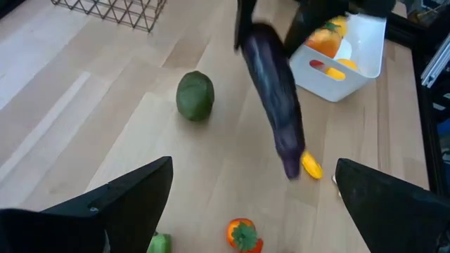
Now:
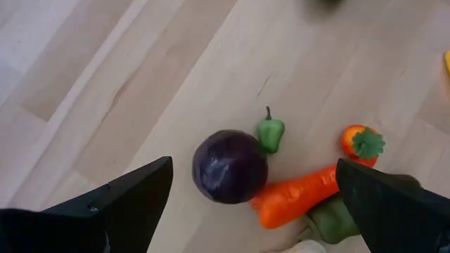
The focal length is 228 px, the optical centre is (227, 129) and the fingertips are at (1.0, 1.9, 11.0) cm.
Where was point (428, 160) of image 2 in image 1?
[306, 233]
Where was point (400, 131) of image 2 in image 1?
[277, 213]
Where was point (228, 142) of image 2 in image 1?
out of view
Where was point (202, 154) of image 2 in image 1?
out of view
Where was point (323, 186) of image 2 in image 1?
out of view
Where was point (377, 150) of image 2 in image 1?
[253, 239]
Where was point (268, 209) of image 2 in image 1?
out of view
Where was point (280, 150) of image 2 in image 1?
out of view
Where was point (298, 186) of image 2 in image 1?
out of view
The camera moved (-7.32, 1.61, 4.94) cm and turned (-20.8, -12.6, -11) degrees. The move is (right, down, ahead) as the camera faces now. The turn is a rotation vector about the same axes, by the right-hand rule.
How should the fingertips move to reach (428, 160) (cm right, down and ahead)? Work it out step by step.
Match in image 1: (306, 233)
Lens distortion: small
With the camera's turn undone = (306, 233) rotated by (20.8, 12.6, 11) degrees = (341, 166)
Parallax in x = 341 − 428 = -87 px
Pixels from centre = 341 − 227 = 114 px
Depth = (focal length × move right − pixels from centre × move ahead) / parallax = (228 × (-7.32) − 114 × 4.94) / (-87) = (-1668.96 − 563.16) / (-87) = -2232.12 / (-87) = 25.7 cm
Right of the camera ≈ 23.0 cm
Down from the camera ≈ 3.6 cm
From the fingertips = (right, down, depth) − fingertips = (23.0, 3.6, 25.7) − (1.0, 1.9, 11.0) = (22.0, 1.7, 14.7) cm
Would the fingertips close on that exact spot? no
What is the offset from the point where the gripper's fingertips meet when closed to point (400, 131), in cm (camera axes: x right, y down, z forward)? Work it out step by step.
Match in image 1: (277, 213)
Lens distortion: small
With the camera's turn undone = (277, 213) rotated by (20.8, 12.6, 11) degrees = (318, 142)
Parallax in x = 318 − 400 = -82 px
Pixels from centre = 318 − 227 = 91 px
Depth = (focal length × move right − pixels from centre × move ahead) / parallax = (228 × (-7.32) − 91 × 4.94) / (-82) = (-1668.96 − 449.54) / (-82) = -2118.5 / (-82) = 25.8 cm
Right of the camera ≈ 19.8 cm
Down from the camera ≈ 0.2 cm
From the fingertips = (right, down, depth) − fingertips = (19.8, 0.2, 25.8) − (1.0, 1.9, 11.0) = (18.8, -1.7, 14.8) cm
Would the fingertips close on that exact spot? no
